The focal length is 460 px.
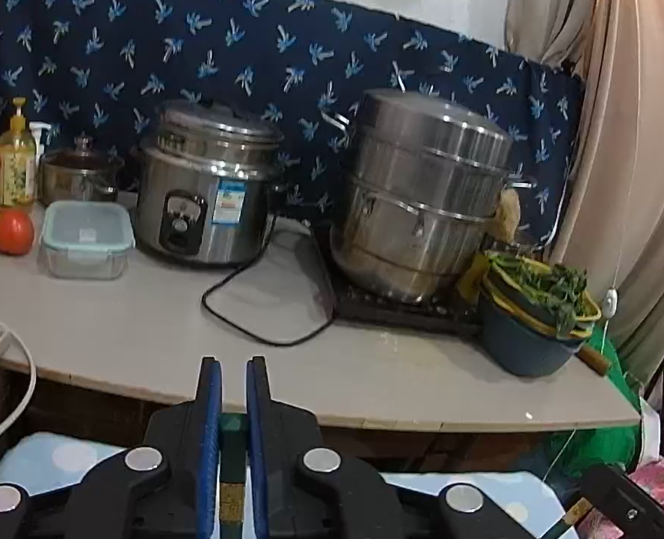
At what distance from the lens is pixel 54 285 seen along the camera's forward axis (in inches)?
23.36

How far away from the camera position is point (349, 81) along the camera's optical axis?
0.94 m

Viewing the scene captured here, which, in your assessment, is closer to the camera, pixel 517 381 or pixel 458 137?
pixel 458 137

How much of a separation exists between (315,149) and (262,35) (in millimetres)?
282

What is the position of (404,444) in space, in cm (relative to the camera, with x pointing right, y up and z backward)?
(13.7, -30.2, -76.0)

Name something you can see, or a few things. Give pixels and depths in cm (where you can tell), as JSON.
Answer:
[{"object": "plastic food box", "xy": [87, 240], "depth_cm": 61.4}, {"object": "rice cooker", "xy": [206, 191], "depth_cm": 69.7}, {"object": "steel steamer pot", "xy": [419, 199], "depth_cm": 68.8}, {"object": "dark green chopstick", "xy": [230, 513]}, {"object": "counter", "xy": [158, 333], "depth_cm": 58.1}]

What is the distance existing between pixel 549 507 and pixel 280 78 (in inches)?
36.11

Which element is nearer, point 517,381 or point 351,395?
point 351,395

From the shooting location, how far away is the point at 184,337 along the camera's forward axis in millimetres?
592

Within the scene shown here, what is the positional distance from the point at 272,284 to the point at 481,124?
44.5 cm

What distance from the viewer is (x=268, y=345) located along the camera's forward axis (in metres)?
0.64

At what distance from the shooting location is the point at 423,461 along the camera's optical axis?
0.83 m

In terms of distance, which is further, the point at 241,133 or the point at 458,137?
the point at 241,133

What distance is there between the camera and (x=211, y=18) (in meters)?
0.83

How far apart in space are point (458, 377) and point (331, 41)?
703mm

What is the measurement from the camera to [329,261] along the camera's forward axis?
0.84 m

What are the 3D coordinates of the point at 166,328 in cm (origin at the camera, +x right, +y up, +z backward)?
(-22.5, -8.3, -59.9)

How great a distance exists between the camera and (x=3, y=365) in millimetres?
426
